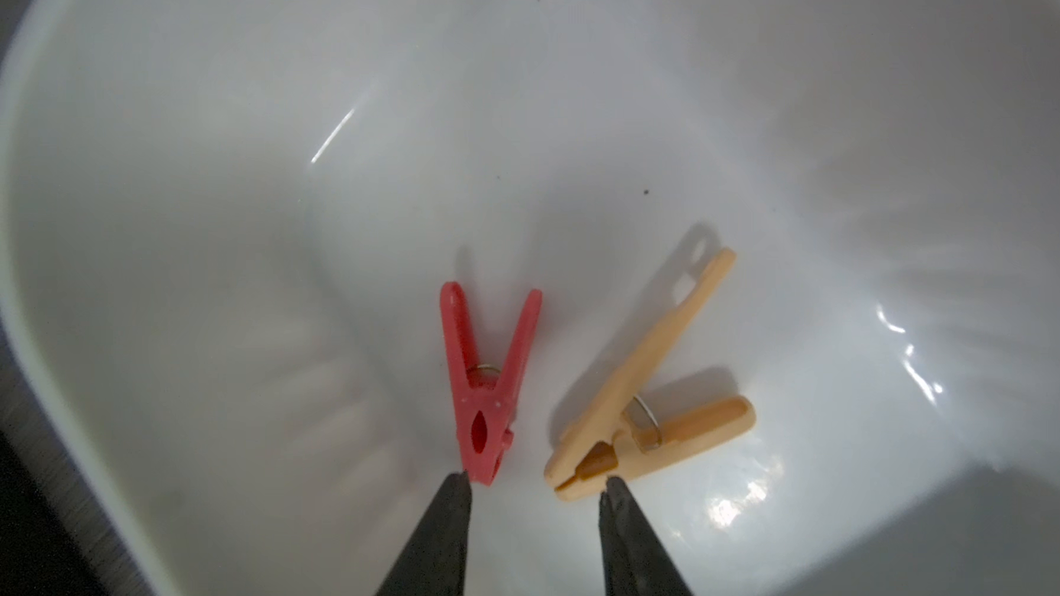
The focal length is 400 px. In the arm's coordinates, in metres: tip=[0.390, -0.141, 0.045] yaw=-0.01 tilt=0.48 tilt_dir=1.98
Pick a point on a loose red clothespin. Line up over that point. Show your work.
Loose red clothespin: pixel (486, 388)
Going straight down, the gripper lands at: (563, 455)
Offset right in the picture ≈ -0.024 m
Offset up in the picture ≈ 0.016 m
Picture right, in the arm's axes = (cos(yaw), sin(yaw)) = (cos(-0.01), sin(-0.01)) = (1.000, -0.010)
Picture up, in the arm's axes = (-sin(yaw), cos(yaw)) = (0.010, 1.000)
Move = offset right * picture right + offset up * picture up = -0.024 * (1.000, -0.010) + 0.016 * (0.010, 1.000) = (-0.024, 0.016) m
Target = tip + move = (0.390, -0.141) + (-0.024, 0.016) = (0.366, -0.125) m
Length of the move = sqrt((-0.024)^2 + 0.016^2) = 0.029 m
Lined up to begin with (within 0.02 m)? 0.029 >= 0.02, so no
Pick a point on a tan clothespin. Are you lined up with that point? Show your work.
Tan clothespin: pixel (620, 393)
Going straight down, the gripper lands at: (563, 455)
Offset right in the picture ≈ 0.016 m
Offset up in the picture ≈ 0.017 m
Picture right, in the arm's axes = (cos(yaw), sin(yaw)) = (cos(-0.01), sin(-0.01)) = (1.000, -0.010)
Picture up, in the arm's axes = (-sin(yaw), cos(yaw)) = (0.010, 1.000)
Move = offset right * picture right + offset up * picture up = 0.016 * (1.000, -0.010) + 0.017 * (0.010, 1.000) = (0.016, 0.017) m
Target = tip + move = (0.390, -0.141) + (0.016, 0.017) = (0.406, -0.124) m
Length of the move = sqrt(0.016^2 + 0.017^2) = 0.023 m
Lined up (within 0.02 m)? 0.023 >= 0.02, so no
